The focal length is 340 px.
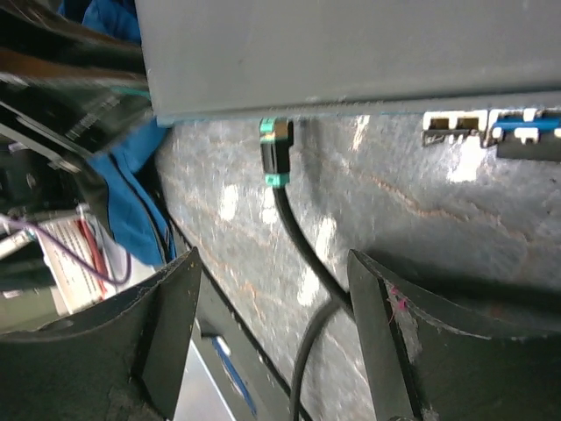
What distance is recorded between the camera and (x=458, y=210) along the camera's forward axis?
111mm

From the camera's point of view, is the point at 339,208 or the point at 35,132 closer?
the point at 339,208

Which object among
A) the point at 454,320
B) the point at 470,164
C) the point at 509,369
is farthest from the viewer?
the point at 470,164

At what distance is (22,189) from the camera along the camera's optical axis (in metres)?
0.400

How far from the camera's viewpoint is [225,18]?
12.1cm

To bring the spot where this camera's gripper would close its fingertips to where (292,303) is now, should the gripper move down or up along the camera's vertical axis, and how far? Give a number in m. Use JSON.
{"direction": "down", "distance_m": 0.035}

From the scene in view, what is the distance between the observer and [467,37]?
0.061 meters

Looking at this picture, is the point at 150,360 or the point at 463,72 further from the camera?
the point at 150,360

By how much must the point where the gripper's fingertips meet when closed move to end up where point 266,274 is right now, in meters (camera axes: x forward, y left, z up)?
(0.077, 0.006, -0.021)

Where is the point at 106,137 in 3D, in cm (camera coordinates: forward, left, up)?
(23.5, 11.9, 5.1)

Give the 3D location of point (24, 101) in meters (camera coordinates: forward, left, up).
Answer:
(0.198, 0.148, 0.064)

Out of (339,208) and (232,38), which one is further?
(339,208)

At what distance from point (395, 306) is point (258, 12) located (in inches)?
3.78

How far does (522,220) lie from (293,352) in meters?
0.162

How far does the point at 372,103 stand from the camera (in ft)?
0.273

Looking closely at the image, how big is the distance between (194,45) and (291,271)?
0.416ft

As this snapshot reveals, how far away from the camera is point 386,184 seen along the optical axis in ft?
0.435

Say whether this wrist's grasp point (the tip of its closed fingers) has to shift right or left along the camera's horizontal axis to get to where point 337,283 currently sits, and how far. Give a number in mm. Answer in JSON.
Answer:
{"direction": "right", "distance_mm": 29}

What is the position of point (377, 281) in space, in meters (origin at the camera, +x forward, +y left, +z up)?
(0.108, -0.031, -0.022)

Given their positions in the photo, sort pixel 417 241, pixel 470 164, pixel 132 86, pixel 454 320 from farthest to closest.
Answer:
pixel 132 86, pixel 417 241, pixel 470 164, pixel 454 320

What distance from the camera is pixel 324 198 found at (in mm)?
163

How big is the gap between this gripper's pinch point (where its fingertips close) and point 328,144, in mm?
56

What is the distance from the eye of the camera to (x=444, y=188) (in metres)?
0.114

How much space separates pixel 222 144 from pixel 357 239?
12.7 cm

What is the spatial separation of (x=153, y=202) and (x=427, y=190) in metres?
0.314

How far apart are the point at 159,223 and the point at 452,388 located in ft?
1.161

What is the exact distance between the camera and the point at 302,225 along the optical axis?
0.597 ft
